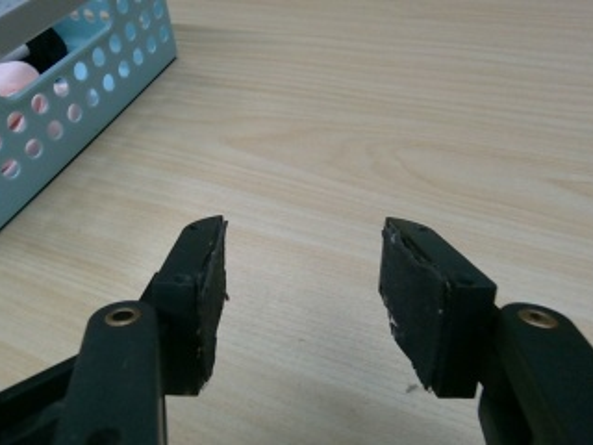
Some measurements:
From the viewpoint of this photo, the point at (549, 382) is 2 inches away.
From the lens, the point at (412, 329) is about 3 inches away.
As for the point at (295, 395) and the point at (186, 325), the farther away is the point at (295, 395).
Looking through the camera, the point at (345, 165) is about 8 inches away.
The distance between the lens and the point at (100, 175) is 8 inches.
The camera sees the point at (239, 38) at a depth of 12 inches.
